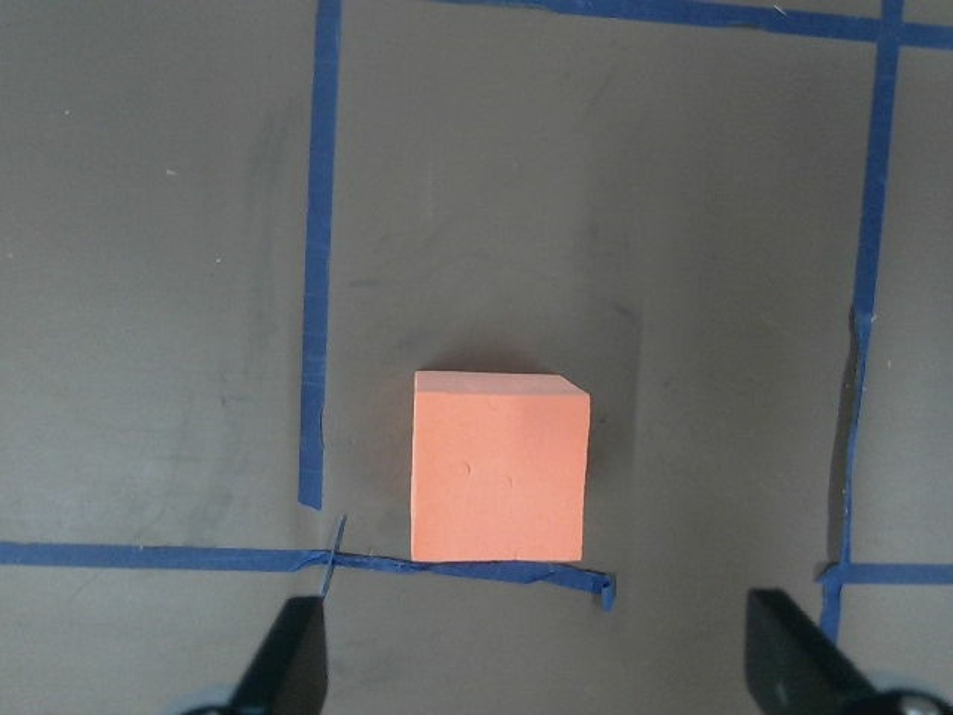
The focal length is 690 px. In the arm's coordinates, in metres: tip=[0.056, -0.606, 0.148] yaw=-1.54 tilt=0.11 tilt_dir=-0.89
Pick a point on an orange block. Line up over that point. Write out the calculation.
Orange block: pixel (501, 440)
Where the gripper would land: (496, 518)
Gap right in the picture ≈ 0.003 m
Gap up in the picture ≈ 0.027 m
Picture right, in the arm's axes = (cos(yaw), sin(yaw)) = (cos(-1.54), sin(-1.54)) = (0.031, -1.000)
Picture up, in the arm's axes = (-sin(yaw), cos(yaw)) = (1.000, 0.031)
Move = gap right · picture right + gap up · picture up = 0.003 · (0.031, -1.000) + 0.027 · (1.000, 0.031) = (0.027, -0.002) m
Goal = tip + move = (0.056, -0.606) + (0.027, -0.002) = (0.083, -0.608) m
Distance to move = √(0.027² + (-0.002)²) = 0.027 m
Already lined up (within 0.02 m)? 0.027 ≥ 0.02, so no
